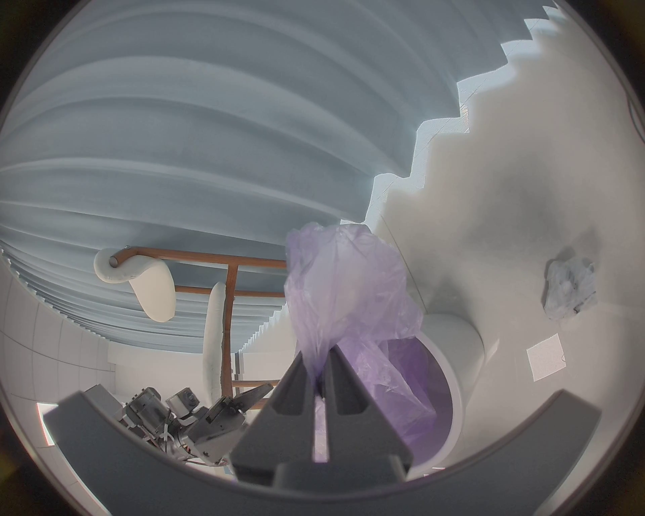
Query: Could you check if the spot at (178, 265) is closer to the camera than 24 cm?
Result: No.
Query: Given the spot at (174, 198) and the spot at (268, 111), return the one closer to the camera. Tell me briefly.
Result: The spot at (268, 111), it seems.
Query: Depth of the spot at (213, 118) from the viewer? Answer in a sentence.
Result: The depth is 27.2 cm.
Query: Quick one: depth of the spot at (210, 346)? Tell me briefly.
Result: Approximately 31.9 cm.
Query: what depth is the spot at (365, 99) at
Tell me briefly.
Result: 30.1 cm, roughly.
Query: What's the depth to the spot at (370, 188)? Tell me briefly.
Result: Estimated at 52.8 cm.
